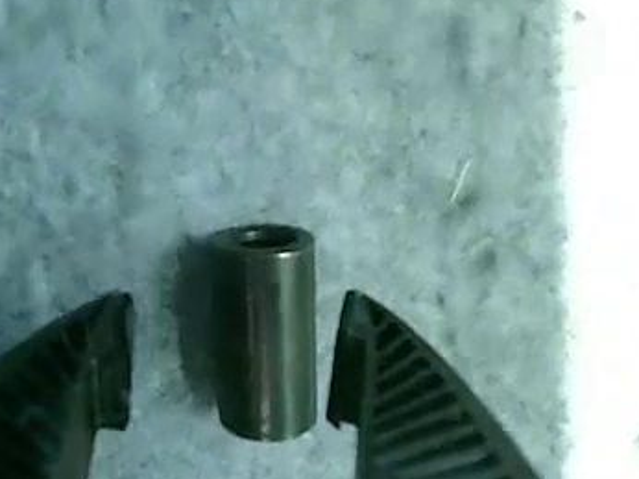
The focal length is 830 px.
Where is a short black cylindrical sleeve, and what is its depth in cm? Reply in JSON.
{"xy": [268, 333], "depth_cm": 14.3}
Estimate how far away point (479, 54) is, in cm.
16.3
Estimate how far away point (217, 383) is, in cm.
15.3
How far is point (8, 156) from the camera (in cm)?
14.2
